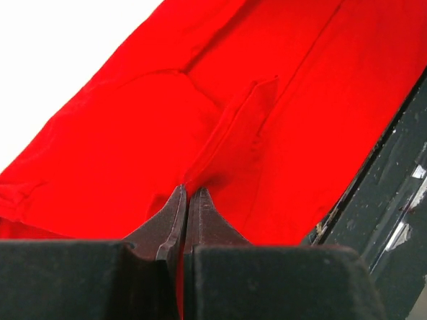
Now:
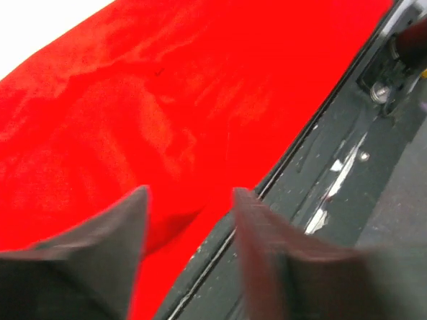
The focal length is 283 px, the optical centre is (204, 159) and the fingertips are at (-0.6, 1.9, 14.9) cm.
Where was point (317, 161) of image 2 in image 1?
[397, 170]
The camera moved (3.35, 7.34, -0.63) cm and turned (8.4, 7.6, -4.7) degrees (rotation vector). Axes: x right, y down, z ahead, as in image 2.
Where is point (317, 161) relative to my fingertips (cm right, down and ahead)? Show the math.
Match in image 1: (397, 170)
Lens distortion: small
With the camera's turn undone = (397, 170) rotated by (-8.4, -7.6, 4.7) degrees = (346, 223)
Disparity in y = 223 - 161 = 62 px
Pixels from centre = 223 - 159 = 64 px
Depth = (focal length × move down - pixels from centre × move ahead) / disparity = (283 × 7.34 - 64 × (-0.63)) / 62 = (2077.22 - (-40.32)) / 62 = 2117.54 / 62 = 34.2 cm
Right of the camera = (x - centre x) × depth / focal length = (317 - 204) × 34.2 / 283 = 13.7 cm
Down from the camera = (y - centre y) × depth / focal length = (161 - 159) × 34.2 / 283 = 0.2 cm
From the fingertips = (right, down, depth) - fingertips = (13.7, 0.2, 34.2) - (-0.6, 1.9, 14.9) = (14.3, -1.7, 19.3) cm
Between the fingers? no
